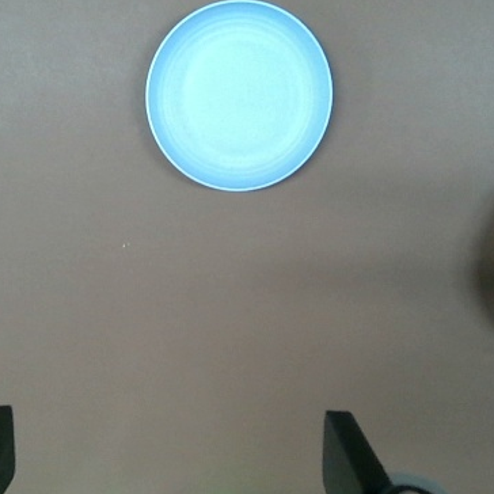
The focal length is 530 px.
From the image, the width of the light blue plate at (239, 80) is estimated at 20 cm.
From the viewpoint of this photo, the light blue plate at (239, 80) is 58 cm away.
